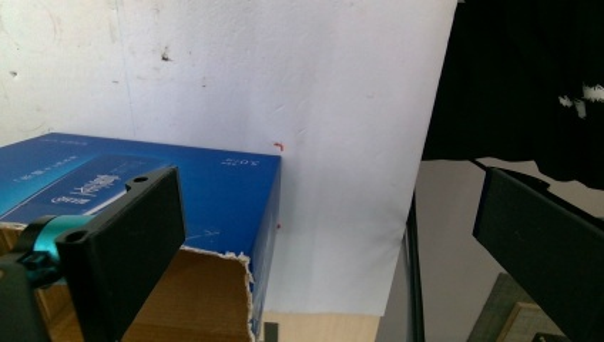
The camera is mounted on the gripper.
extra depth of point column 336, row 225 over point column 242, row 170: 2.9 inches.
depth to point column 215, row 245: 7.0 inches.
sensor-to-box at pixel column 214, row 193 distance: 9.2 inches.
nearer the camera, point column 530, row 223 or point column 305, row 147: Point column 530, row 223.
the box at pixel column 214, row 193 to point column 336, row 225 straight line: 6.4 inches.
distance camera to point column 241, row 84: 11.7 inches.
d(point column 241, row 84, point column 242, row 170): 3.3 inches.
